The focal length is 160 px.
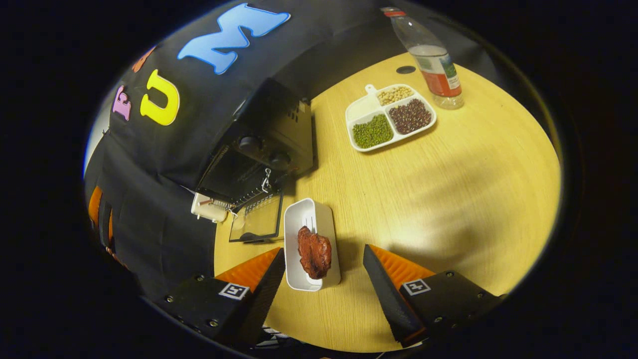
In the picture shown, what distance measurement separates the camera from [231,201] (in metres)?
0.433

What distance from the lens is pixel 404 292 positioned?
0.195 ft

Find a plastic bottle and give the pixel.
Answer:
(431, 55)

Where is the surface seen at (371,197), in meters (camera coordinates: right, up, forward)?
(0.073, -0.024, 0.216)

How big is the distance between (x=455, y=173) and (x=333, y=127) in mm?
268

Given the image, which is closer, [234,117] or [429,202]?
[429,202]

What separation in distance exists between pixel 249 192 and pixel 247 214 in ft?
0.392

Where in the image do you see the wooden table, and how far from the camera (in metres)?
(448, 174), 0.149 metres

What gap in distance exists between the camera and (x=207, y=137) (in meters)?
0.546

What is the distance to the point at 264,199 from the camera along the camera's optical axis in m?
0.354

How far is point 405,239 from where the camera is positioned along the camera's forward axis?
161 mm

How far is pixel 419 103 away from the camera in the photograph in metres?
0.185

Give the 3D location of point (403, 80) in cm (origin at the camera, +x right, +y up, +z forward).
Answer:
(18.0, 24.8, 23.8)

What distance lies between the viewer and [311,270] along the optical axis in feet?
0.493

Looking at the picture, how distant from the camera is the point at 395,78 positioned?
0.258m

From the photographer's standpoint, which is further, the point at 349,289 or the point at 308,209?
the point at 308,209

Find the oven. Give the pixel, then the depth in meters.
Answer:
[264, 144], 0.246 meters

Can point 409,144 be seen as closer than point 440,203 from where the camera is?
No

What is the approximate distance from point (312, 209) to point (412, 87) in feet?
1.083

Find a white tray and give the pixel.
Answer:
[310,219]

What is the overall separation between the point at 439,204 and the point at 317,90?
1.553 ft
